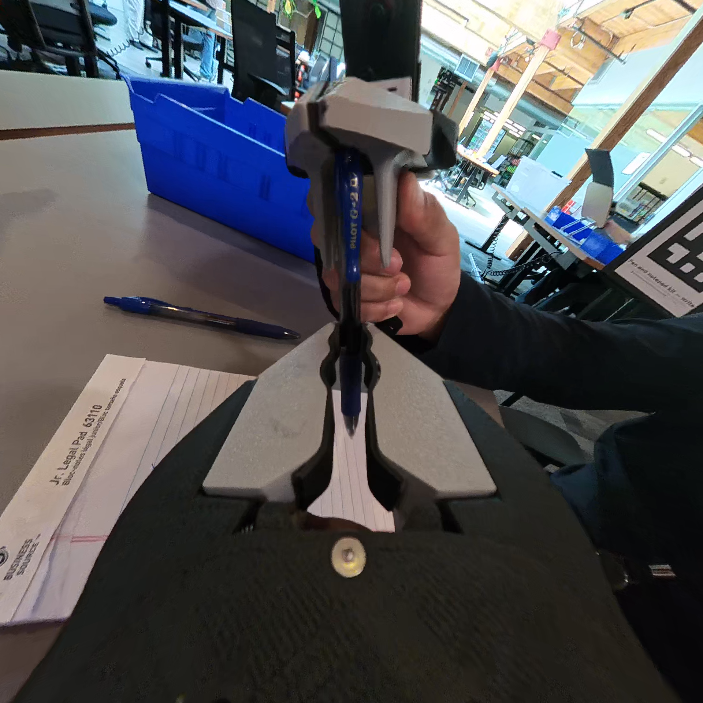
Input: Does the camera see the spot at pixel [649, 401] from a shorter distance than the white lined notepad @ [152, 418]?
Output: No
Input: Can you tell me whether the blue pen @ [352, 213] or the blue plastic bin @ [213, 152] is closer to the camera?
Output: The blue pen
Input: How far is the spot at pixel [98, 673] from me, looking through this camera in centimetres?
Output: Roughly 4 cm
